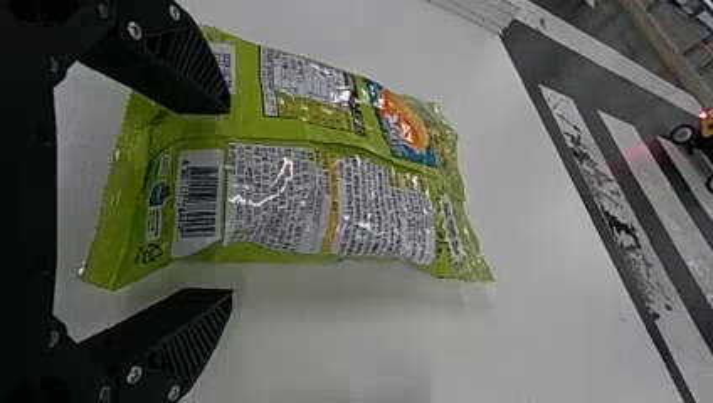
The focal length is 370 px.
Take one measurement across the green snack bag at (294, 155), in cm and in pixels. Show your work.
Physical size ≈ 22.9 cm
Endpoints: (115, 160), (456, 151)
Size in pixels = √((456 - 115)² + (160 - 151)²) = 341 px
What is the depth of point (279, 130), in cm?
19.1
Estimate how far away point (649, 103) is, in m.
3.82
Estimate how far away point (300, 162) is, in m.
0.19
